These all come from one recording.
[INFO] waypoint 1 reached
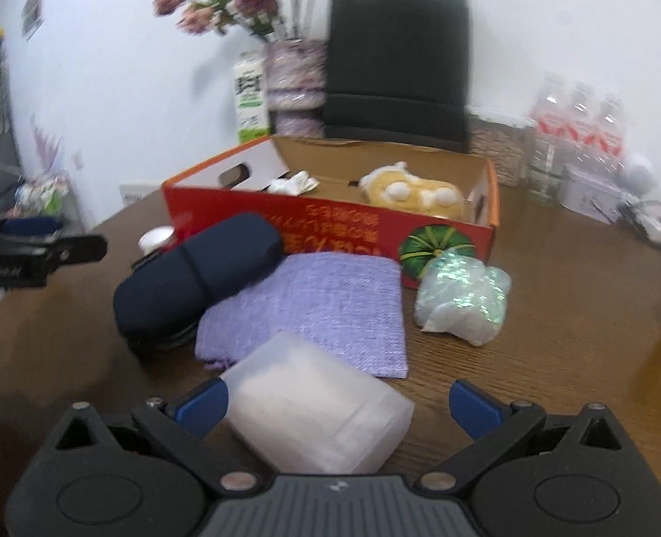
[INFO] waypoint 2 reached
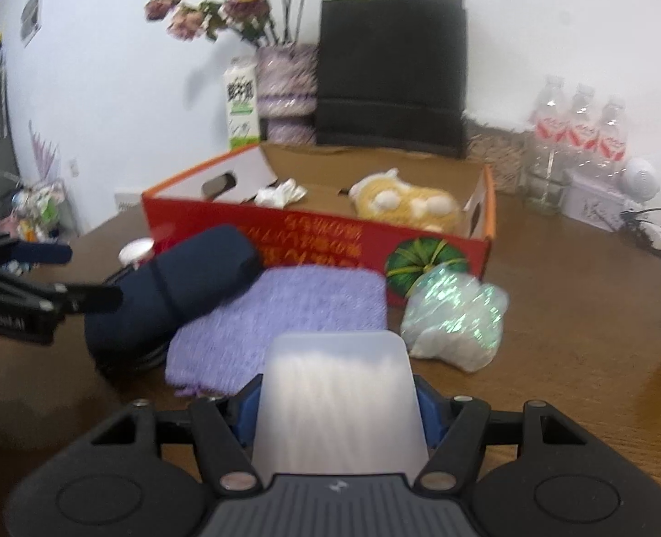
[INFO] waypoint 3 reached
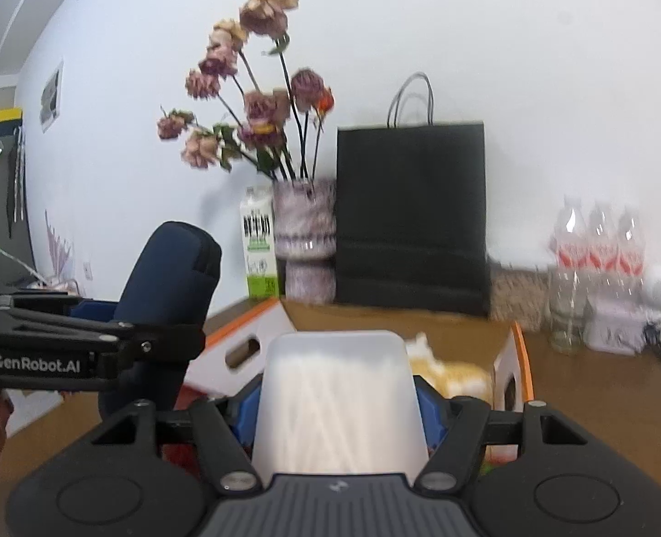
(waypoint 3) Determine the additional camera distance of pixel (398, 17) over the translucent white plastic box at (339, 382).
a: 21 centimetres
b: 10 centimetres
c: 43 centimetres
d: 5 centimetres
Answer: c: 43 centimetres
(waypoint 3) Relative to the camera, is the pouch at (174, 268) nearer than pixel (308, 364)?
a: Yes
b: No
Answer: b: No
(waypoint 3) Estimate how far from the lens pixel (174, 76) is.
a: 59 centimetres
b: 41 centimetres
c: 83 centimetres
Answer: c: 83 centimetres
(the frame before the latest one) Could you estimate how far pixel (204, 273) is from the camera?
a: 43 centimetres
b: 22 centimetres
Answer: b: 22 centimetres
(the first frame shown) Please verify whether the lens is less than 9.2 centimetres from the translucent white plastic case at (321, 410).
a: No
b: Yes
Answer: a: No
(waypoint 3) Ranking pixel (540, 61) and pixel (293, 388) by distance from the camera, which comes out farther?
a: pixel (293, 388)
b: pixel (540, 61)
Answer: b: pixel (540, 61)
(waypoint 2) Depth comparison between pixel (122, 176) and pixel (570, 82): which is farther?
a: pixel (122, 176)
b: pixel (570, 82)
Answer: a: pixel (122, 176)
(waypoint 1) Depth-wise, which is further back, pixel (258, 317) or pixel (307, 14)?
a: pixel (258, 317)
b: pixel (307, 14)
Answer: b: pixel (307, 14)
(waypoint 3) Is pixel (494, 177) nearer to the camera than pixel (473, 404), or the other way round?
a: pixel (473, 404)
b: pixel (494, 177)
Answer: a: pixel (473, 404)
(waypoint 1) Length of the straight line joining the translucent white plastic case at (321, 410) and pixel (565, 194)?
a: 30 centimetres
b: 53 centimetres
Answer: b: 53 centimetres
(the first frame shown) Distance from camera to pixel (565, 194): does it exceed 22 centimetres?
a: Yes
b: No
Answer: a: Yes
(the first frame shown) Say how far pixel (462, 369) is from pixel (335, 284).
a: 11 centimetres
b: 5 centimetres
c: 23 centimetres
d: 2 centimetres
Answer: a: 11 centimetres
